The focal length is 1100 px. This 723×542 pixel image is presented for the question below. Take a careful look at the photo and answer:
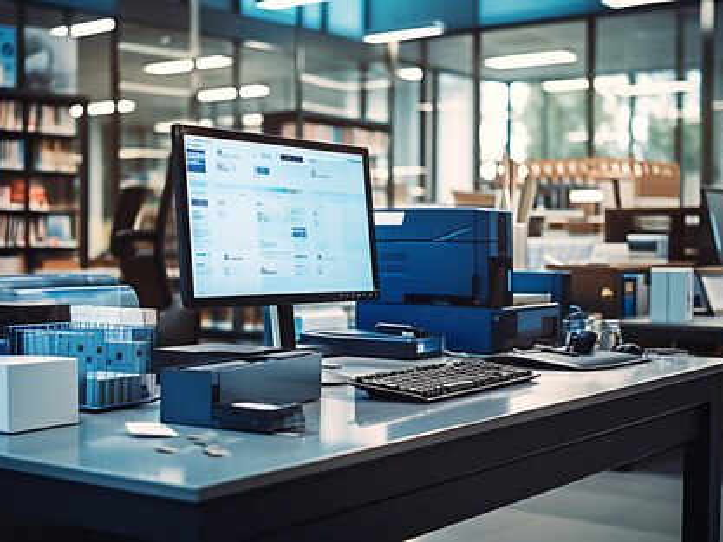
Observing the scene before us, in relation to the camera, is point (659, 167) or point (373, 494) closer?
point (373, 494)

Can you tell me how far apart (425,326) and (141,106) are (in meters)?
8.58

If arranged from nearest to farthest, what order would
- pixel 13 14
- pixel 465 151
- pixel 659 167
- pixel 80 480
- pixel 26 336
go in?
pixel 80 480
pixel 26 336
pixel 659 167
pixel 13 14
pixel 465 151

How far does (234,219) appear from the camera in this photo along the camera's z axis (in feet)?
6.81

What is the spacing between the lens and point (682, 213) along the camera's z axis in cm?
519

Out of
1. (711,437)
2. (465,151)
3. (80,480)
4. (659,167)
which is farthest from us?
(465,151)

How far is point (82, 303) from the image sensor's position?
2.46 m

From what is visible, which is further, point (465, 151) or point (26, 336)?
point (465, 151)

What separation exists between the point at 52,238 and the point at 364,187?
269 inches

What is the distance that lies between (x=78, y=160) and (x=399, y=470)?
8.51 meters

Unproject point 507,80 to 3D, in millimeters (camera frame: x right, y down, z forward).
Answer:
(1562, -2046, 11792)

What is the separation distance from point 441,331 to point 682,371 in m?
0.64

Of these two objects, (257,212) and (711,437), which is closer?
(257,212)

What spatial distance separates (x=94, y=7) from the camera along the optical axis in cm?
1042

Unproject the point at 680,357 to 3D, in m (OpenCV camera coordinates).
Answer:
(0.84, 0.23, 2.89)

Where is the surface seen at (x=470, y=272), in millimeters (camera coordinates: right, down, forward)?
(286, 5, 2877)

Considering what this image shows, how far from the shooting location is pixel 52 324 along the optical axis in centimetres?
203

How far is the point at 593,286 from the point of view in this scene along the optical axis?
14.6 feet

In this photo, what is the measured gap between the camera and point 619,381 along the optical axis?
7.68ft

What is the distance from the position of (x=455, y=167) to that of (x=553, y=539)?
8463mm

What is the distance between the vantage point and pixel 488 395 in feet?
6.79

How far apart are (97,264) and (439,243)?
760 cm

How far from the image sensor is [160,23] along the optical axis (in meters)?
11.0
